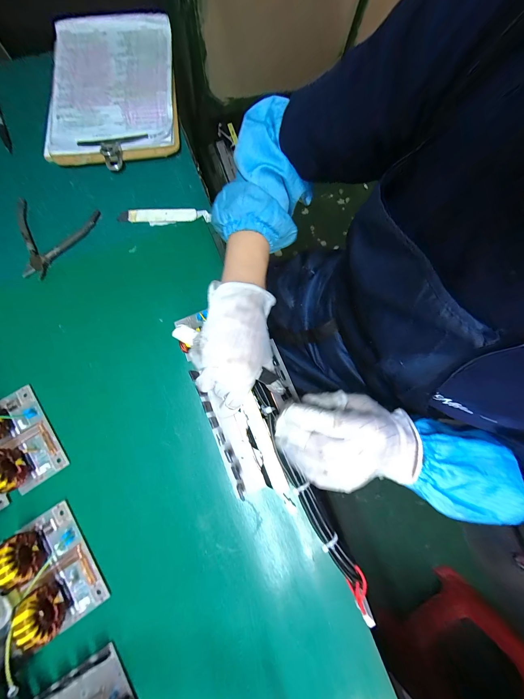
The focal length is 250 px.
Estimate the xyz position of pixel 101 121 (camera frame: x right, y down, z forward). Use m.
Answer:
(-0.293, -0.416, 0.464)

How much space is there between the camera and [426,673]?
0.67 m

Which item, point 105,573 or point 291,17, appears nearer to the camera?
point 105,573

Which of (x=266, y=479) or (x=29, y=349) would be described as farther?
(x=29, y=349)

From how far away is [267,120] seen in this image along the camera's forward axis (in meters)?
0.28

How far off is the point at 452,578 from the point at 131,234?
4.874ft

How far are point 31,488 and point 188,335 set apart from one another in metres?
0.30

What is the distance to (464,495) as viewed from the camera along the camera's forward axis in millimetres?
262

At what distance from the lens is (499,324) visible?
16.9 cm

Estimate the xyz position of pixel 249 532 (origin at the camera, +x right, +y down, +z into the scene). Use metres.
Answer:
(-0.017, 0.239, 0.332)

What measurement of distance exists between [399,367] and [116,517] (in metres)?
0.39

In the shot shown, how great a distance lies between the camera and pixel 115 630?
306mm

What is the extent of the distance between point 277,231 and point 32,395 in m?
0.41

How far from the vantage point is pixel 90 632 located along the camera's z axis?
0.998 ft

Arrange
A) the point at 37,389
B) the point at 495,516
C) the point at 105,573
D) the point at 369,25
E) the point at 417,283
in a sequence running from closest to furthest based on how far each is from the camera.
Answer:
the point at 417,283 → the point at 495,516 → the point at 105,573 → the point at 37,389 → the point at 369,25

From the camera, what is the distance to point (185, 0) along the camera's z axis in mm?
467

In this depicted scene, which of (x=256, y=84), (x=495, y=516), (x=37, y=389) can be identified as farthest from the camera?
(x=256, y=84)

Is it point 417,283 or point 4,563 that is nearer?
point 417,283

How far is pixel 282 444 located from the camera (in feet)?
0.82

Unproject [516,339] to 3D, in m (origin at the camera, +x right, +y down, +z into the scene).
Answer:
(0.164, -0.006, 0.164)

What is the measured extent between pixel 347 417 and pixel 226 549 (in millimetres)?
253

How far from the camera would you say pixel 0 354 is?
0.38 metres

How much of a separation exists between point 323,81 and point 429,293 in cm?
24.1
